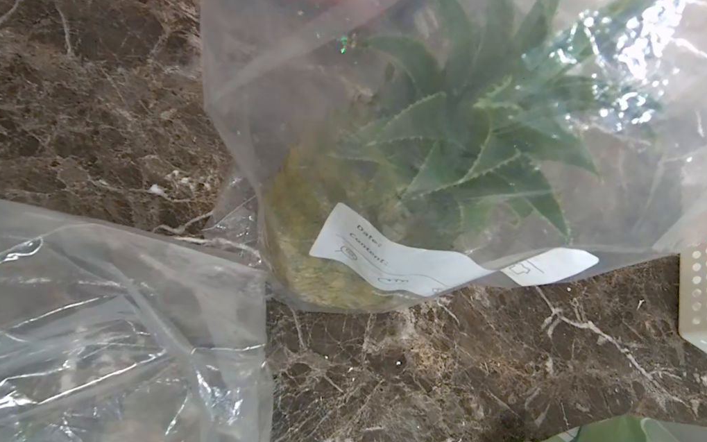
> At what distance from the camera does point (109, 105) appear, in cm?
approximately 32.2 cm
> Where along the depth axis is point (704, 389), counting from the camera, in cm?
approximately 49.2 cm
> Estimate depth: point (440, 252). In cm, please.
approximately 18.8 cm
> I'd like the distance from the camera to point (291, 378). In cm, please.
approximately 32.0 cm
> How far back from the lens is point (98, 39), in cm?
approximately 33.1 cm
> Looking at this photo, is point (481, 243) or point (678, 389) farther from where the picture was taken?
point (678, 389)
